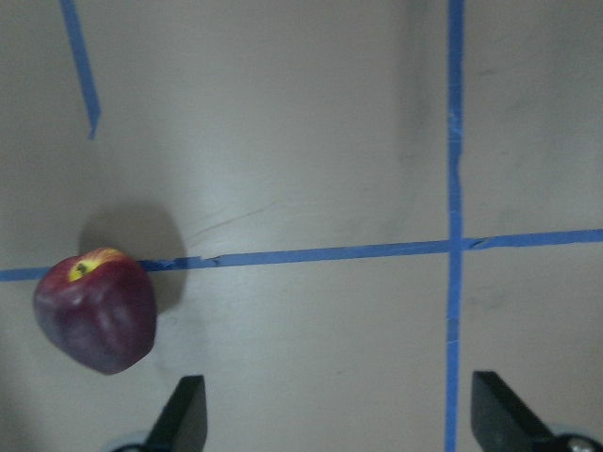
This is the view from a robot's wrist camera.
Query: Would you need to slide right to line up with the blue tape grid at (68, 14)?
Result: no
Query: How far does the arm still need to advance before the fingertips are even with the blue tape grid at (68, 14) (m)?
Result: 0.128
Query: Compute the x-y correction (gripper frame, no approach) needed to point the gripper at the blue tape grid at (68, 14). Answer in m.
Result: 0.157 left and 0.175 up
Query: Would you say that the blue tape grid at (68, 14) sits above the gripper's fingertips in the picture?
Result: yes
